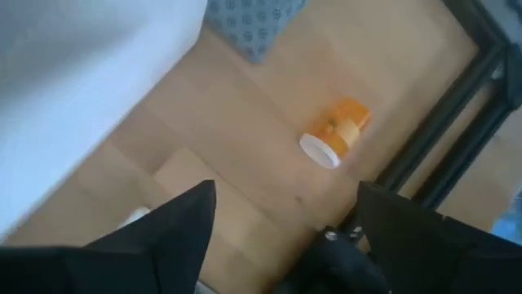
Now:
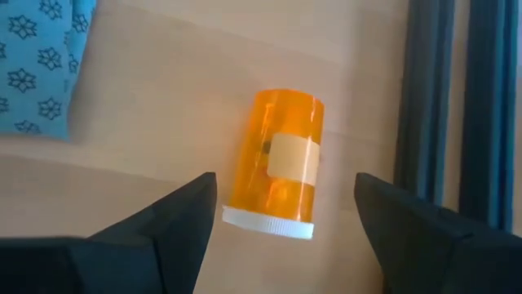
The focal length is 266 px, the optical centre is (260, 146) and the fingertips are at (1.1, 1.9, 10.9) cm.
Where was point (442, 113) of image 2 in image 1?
[432, 143]
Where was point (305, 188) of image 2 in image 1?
[345, 146]
